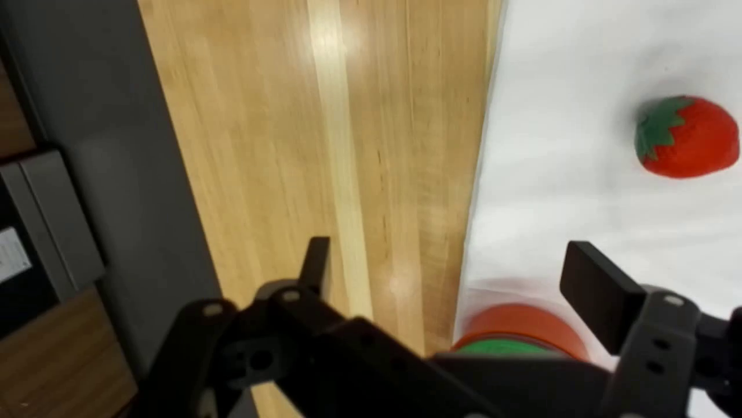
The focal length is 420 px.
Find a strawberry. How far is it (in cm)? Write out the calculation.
Location: (690, 140)
Edge pixels: (686, 95), (686, 177)
Size in pixels = 177 - 95 = 82 px
Physical size ≈ 4.5 cm
Depth = focal length × physical size / size in pixels = 420 × 4.5 / 82 = 23.0 cm
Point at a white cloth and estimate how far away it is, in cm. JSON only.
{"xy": [568, 191], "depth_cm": 29.8}
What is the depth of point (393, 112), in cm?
33.2
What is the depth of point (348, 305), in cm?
44.3
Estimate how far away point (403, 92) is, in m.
0.32
